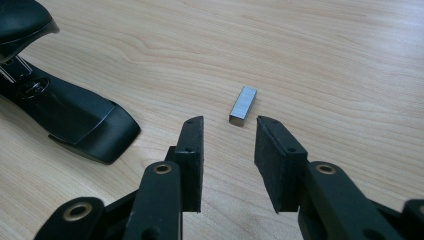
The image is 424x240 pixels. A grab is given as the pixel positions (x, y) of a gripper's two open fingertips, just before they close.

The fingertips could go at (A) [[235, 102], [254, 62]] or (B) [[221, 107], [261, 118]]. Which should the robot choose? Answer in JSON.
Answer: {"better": "B", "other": "finger_hits_object"}

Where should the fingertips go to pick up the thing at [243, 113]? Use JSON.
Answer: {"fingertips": [[224, 101], [263, 113]]}

